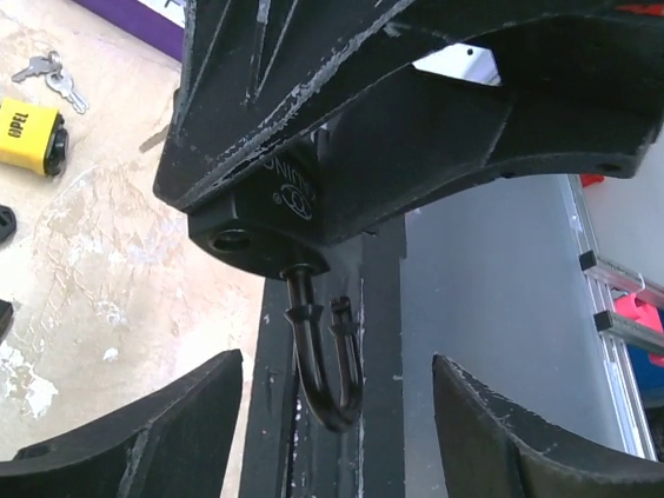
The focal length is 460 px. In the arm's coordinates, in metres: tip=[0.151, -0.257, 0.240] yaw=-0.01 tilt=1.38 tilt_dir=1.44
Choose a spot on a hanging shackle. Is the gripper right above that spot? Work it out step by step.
Hanging shackle: pixel (318, 365)
Where the gripper would land: (173, 457)
Gap right in the image ~ -0.007 m (as if seen from straight overhead; perspective puts the point's pixel right of the landing spot)
Gap up in the image ~ -0.003 m
Image right, in the arm's axes = (cos(yaw), sin(yaw)) = (cos(-0.01), sin(-0.01)) = (1.000, -0.010)
Image up, in the arm's axes = (-sin(yaw), cos(yaw)) = (0.010, 1.000)
Move = gap right * image right + gap up * image up = -0.007 * (1.000, -0.010) + (-0.003) * (0.010, 1.000) = (-0.007, -0.003) m
Goal = tip + move = (0.151, -0.257) + (-0.007, -0.003) = (0.144, -0.260) m
Distance to move = sqrt((-0.007)**2 + (-0.003)**2) = 0.008 m
Lined up (within 0.02 m)? 0.008 < 0.02, so yes
